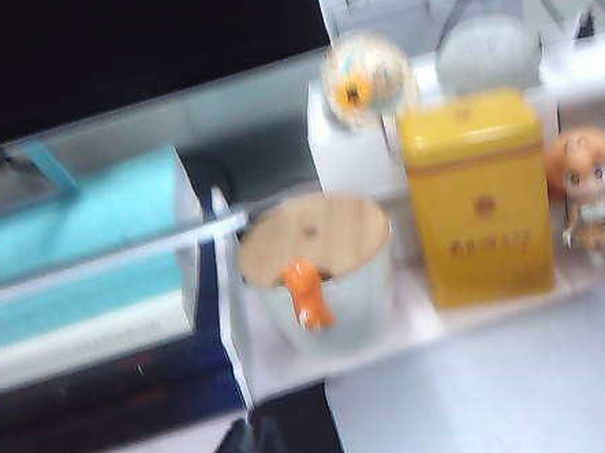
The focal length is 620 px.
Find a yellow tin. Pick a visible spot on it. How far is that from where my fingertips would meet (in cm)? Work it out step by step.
Where the fingertips would meet: pixel (259, 429), depth: about 9.6 cm
Yellow tin: pixel (471, 149), depth: about 38.1 cm
Ahead = object depth - fingertip depth = 38.1 - 9.6 = 28.5 cm
Right of the fingertips: about 10.3 cm
Down from the fingertips: about -6.1 cm
Total distance = sqrt(ahead^2 + right^2 + down^2) = sqrt(28.5^2 + 10.3^2 + (-6.1)^2) = 30.9 cm
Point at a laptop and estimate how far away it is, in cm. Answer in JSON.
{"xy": [593, 404], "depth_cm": 33.3}
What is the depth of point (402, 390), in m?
0.367
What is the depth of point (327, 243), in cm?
40.7
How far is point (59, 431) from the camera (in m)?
0.390
